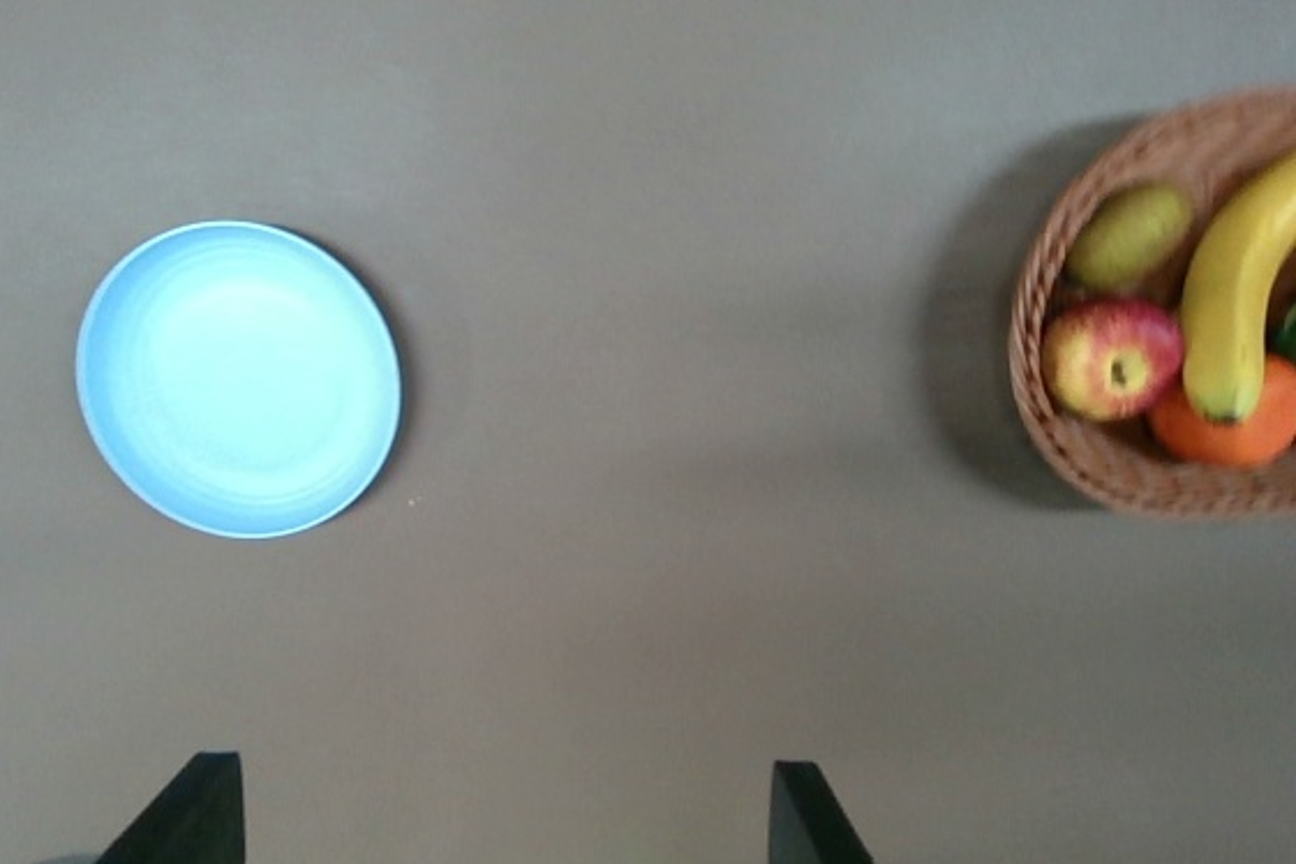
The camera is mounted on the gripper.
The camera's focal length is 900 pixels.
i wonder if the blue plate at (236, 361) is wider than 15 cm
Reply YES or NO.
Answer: YES
